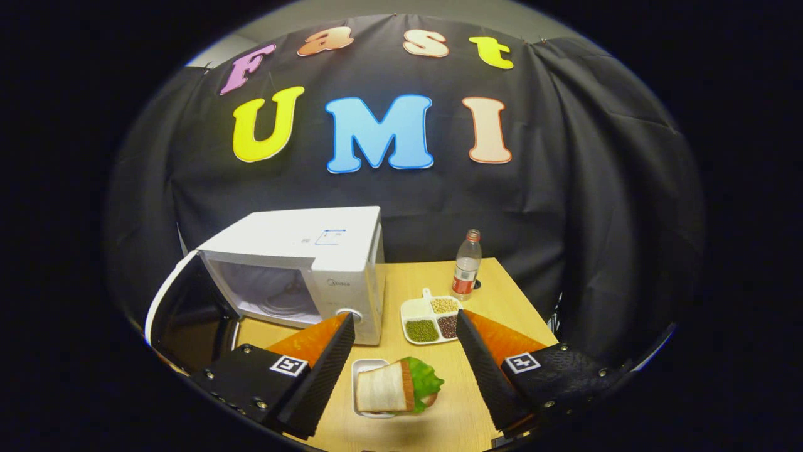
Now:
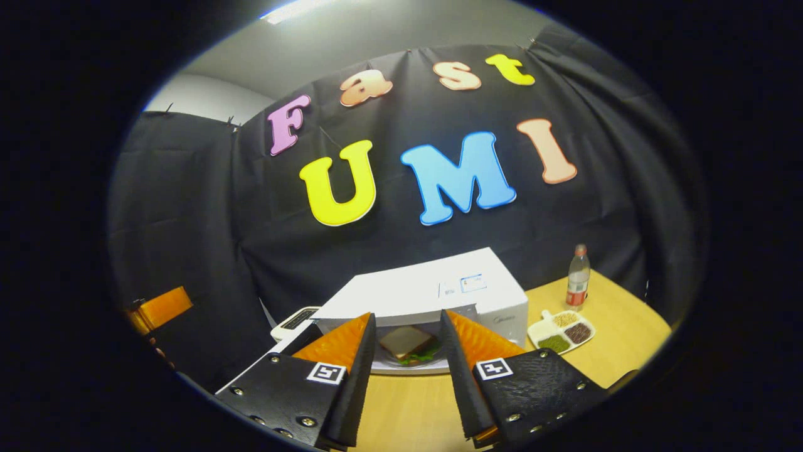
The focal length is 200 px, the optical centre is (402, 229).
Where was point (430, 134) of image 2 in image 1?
[365, 88]
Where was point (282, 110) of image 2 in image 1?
[248, 56]
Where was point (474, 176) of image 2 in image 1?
[393, 135]
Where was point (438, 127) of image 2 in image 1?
[377, 84]
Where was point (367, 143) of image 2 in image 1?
[300, 89]
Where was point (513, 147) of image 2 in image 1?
[449, 117]
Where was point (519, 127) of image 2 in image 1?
[465, 100]
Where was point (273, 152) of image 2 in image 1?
[222, 92]
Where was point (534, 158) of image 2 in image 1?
[468, 133]
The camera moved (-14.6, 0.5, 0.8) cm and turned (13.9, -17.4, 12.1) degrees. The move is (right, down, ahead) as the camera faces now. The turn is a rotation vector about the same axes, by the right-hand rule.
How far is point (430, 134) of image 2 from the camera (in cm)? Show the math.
Match in image 1: (365, 88)
Lens distortion: too large to triangulate
Depth ≈ 62.9 cm
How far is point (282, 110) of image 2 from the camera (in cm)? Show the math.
Match in image 1: (248, 56)
Lens distortion: too large to triangulate
Depth ≈ 70.3 cm
